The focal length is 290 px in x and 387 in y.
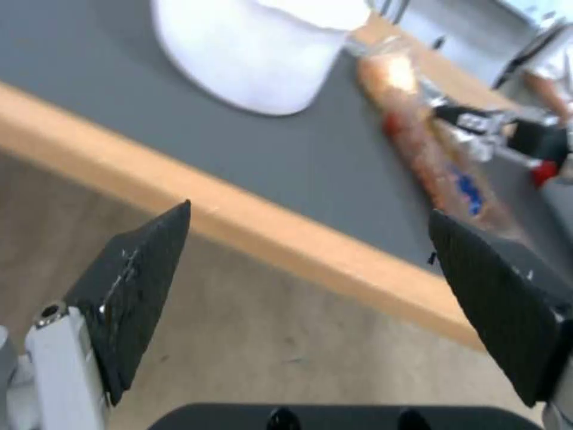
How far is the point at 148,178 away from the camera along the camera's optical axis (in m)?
0.213

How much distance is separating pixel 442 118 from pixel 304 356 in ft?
2.397

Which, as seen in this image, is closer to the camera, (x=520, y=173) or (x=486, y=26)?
(x=520, y=173)

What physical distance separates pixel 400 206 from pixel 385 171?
0.134 feet

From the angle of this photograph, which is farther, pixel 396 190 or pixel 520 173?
pixel 520 173

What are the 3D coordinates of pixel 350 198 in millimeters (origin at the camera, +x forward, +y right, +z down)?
(286, 65, -12)

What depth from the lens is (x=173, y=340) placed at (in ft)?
2.708

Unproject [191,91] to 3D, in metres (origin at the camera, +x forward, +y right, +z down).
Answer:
(0.273, -0.087, -0.087)

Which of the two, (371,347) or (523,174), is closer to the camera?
(523,174)

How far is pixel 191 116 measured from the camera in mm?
257

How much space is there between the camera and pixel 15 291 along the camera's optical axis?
75.7 centimetres

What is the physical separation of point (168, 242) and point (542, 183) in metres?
0.660

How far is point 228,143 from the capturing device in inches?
10.21

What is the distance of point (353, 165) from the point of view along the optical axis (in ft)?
1.046

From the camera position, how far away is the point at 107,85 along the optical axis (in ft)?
0.778

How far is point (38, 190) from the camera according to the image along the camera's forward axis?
917 millimetres

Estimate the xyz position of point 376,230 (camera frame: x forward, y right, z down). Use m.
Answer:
(0.278, 0.089, 0.011)

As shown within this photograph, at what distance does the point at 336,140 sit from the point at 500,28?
10.503ft

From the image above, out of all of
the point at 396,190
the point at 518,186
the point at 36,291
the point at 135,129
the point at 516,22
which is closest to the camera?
the point at 135,129

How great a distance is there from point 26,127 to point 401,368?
1180 mm

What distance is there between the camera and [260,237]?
0.753 feet

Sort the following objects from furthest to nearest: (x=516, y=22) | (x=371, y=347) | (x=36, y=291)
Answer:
(x=516, y=22) > (x=371, y=347) > (x=36, y=291)

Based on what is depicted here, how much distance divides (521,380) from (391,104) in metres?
0.358
